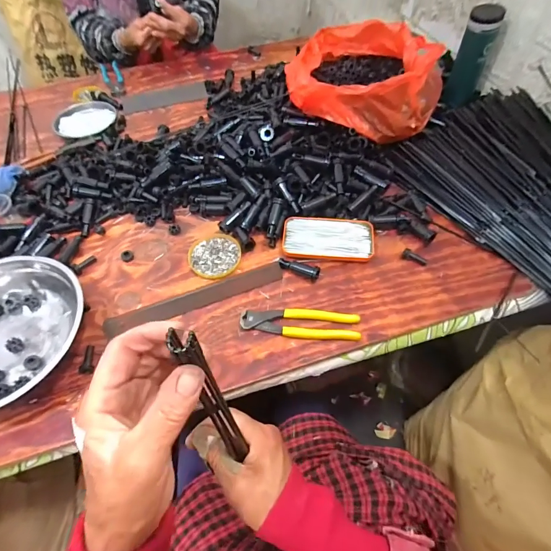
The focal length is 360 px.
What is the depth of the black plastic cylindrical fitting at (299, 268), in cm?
55.4
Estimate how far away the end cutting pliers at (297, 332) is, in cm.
50.5
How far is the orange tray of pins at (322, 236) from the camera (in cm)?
58.6
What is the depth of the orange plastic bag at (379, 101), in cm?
69.6
